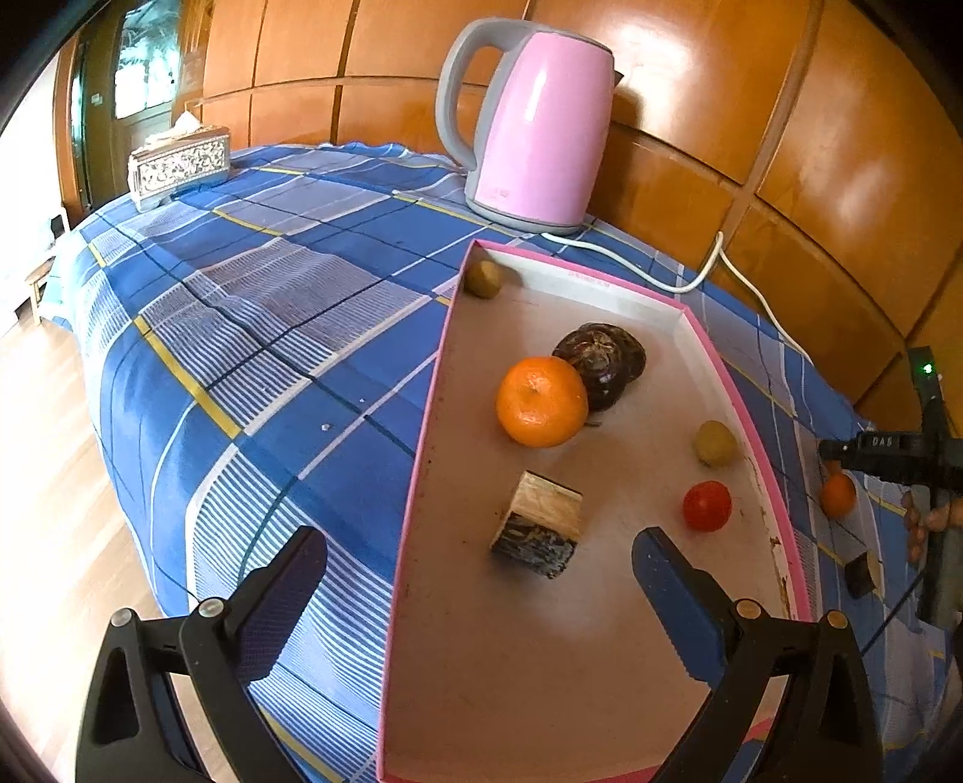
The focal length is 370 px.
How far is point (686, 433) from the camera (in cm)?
20.4
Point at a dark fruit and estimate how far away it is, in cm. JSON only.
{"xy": [606, 357], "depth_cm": 17.8}
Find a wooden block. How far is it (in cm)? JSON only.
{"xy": [536, 533], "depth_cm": 11.4}
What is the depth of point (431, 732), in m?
0.088
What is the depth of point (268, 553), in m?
0.123
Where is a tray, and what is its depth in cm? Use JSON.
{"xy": [516, 675], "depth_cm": 10.6}
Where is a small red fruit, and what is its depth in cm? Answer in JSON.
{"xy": [707, 504], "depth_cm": 14.8}
